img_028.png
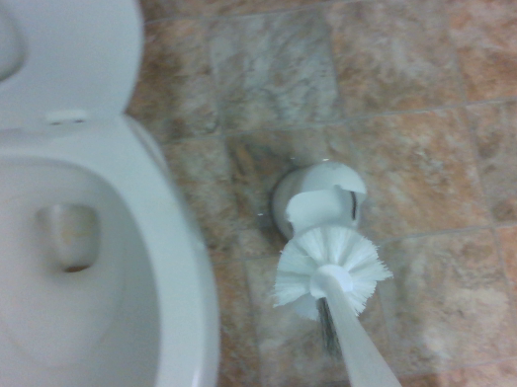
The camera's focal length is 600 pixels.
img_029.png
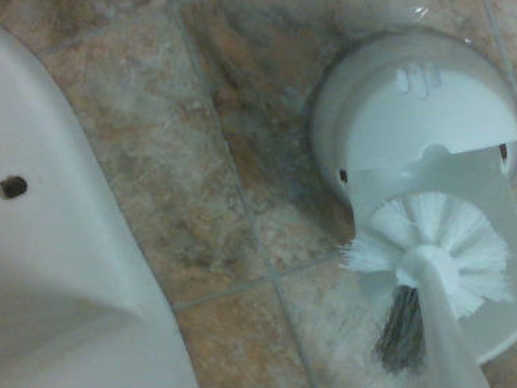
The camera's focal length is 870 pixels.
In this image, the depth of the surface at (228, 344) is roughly 24.1 inches.
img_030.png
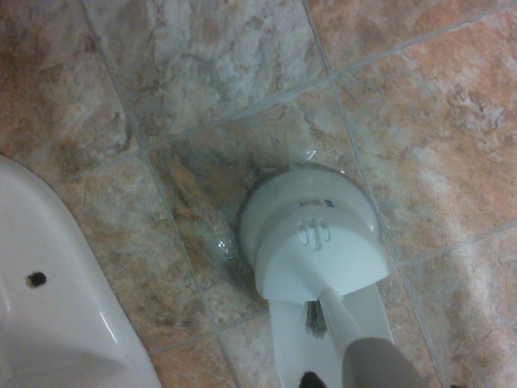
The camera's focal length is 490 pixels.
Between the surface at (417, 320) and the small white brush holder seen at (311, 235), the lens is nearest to the small white brush holder seen at (311, 235).
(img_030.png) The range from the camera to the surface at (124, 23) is 18.4 inches.
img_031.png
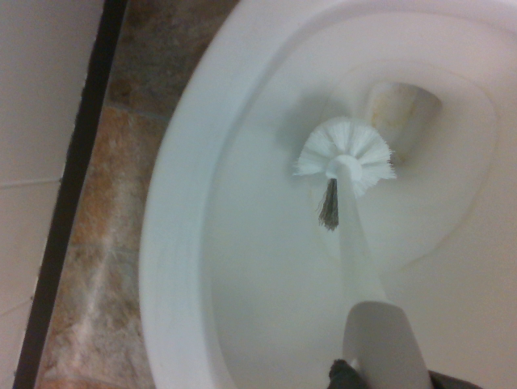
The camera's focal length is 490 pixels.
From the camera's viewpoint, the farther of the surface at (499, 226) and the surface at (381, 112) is the surface at (381, 112).
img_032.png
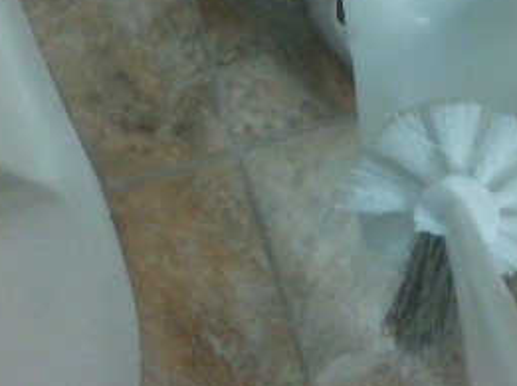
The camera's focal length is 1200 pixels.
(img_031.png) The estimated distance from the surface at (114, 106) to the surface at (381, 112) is 16.1 inches.
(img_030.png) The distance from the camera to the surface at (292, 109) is 18.7 inches.
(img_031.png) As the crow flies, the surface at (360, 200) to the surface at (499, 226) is 5.1 inches.
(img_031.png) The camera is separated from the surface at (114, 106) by 29.5 inches.
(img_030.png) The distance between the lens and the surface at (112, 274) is 19.9 inches.
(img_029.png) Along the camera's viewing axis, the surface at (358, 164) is 16.4 inches out.
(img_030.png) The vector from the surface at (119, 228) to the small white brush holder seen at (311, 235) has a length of 9.7 inches.
